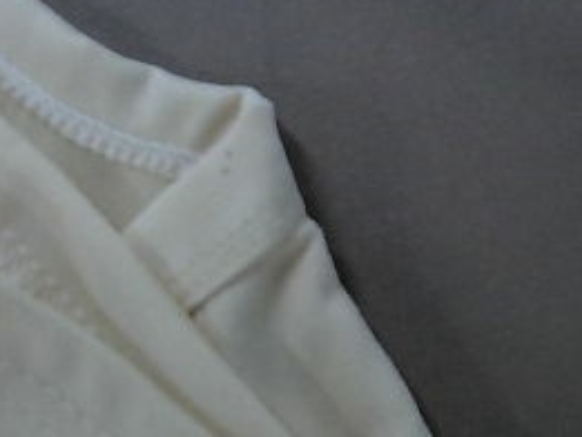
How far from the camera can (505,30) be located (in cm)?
15.8

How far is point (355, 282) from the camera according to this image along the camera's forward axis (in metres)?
0.16

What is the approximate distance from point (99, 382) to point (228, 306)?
0.03m

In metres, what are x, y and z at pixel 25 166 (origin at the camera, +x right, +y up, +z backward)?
(-0.044, 0.009, -0.174)

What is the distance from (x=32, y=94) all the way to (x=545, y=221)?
3.42 inches

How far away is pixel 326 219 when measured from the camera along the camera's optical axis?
16.3 centimetres

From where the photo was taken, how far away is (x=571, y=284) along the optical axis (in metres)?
0.15

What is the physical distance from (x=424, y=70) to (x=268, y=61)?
0.082 ft

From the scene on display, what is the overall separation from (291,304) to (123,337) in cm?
2.8

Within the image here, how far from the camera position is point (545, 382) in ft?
0.50

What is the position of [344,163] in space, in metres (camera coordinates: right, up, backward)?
(0.008, 0.009, -0.162)

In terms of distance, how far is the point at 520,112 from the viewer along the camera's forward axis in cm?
15.7

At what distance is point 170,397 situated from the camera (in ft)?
0.54

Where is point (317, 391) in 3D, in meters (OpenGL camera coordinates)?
(0.004, -0.027, -0.161)

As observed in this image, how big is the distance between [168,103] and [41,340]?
0.04 metres

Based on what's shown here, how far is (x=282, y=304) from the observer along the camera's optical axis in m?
0.16

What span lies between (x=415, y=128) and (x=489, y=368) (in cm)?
3.9

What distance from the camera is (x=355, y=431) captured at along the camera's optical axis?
15.9 centimetres
